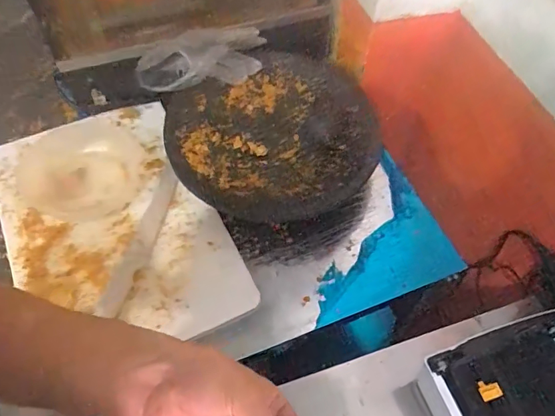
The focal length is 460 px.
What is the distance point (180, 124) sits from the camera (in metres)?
0.719

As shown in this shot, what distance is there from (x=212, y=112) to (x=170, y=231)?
0.206 meters

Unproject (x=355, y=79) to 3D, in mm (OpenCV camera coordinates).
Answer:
(132, -219, 789)

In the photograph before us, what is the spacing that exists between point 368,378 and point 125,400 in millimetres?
367

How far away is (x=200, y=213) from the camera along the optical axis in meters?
0.710

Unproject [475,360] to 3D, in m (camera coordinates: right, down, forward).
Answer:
(0.227, 0.176, 0.533)

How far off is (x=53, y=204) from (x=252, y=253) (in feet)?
1.075

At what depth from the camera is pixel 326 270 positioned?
68.3 centimetres

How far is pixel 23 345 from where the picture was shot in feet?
1.141

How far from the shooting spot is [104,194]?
28.62 inches

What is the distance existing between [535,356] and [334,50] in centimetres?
60.2

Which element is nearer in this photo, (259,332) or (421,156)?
(259,332)

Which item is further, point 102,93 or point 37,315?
point 102,93

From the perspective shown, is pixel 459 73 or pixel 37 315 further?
pixel 459 73

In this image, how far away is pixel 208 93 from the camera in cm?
77.2

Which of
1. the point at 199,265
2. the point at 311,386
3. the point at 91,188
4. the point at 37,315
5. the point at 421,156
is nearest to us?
the point at 37,315

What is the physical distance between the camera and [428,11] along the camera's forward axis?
70.9 cm

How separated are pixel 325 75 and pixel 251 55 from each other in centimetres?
13.3

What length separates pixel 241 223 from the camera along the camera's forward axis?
70.4cm

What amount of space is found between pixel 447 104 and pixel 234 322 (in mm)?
511

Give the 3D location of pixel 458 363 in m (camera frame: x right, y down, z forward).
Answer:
(0.208, 0.179, 0.533)

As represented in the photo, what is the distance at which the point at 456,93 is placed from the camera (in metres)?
0.783

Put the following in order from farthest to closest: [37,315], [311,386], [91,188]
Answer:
1. [91,188]
2. [311,386]
3. [37,315]
